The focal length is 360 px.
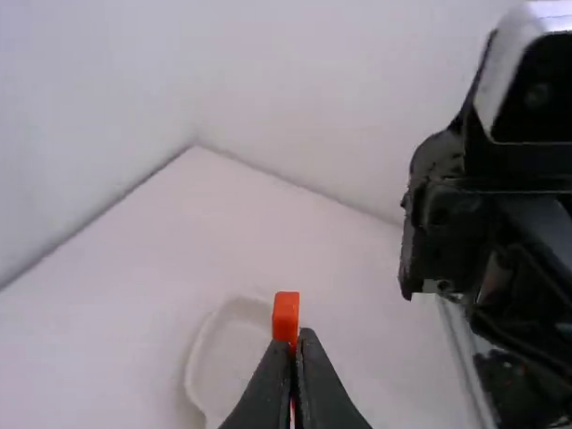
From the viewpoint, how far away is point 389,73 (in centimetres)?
84.1

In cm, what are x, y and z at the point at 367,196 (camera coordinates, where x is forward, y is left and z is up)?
(99.2, -22.4, 4.8)

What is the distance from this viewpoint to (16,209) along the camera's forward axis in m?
0.450

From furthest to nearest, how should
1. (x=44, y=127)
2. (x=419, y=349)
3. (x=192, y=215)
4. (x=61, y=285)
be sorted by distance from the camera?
(x=192, y=215), (x=419, y=349), (x=61, y=285), (x=44, y=127)

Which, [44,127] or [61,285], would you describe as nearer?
[44,127]

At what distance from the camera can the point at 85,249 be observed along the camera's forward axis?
0.556 meters

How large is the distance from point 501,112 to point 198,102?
0.901 m

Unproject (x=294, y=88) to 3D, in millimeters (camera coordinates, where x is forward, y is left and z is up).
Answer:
(896, -21, 309)

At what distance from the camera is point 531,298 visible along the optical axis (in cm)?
14.2

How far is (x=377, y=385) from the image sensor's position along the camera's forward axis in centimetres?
52.8

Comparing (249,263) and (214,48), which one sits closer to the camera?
(249,263)

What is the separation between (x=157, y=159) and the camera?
0.817 m

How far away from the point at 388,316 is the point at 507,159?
569 mm

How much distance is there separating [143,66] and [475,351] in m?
0.749

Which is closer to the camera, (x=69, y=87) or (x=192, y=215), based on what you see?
(x=69, y=87)

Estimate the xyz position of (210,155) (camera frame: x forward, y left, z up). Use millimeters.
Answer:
(985, 203, 158)

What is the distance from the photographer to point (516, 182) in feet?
0.498

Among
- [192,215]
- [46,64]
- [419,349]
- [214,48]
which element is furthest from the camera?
[214,48]

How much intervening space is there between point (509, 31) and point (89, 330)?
1.644 feet

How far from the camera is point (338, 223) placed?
0.915 metres

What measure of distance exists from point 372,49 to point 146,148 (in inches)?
21.42

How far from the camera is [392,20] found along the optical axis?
0.792 m

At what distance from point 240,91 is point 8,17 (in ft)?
1.993
